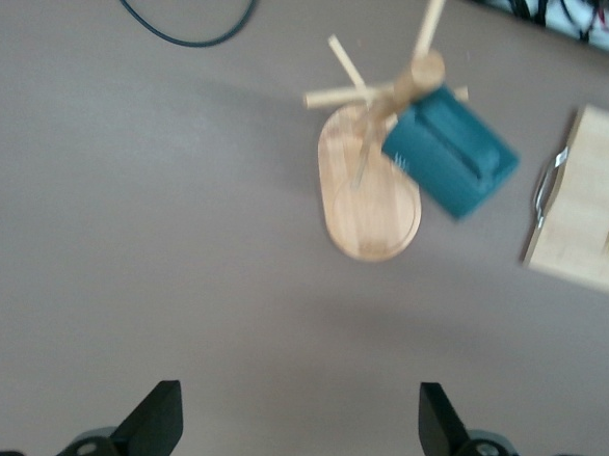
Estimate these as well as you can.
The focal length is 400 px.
sideways + vertical offset from gripper axis to the wooden mug tree at (371, 203)
right by 7.5 cm; up by 9.8 cm
Would the hand remain short of the wooden mug tree at (371, 203) following a 20 cm forward move along its axis?
yes
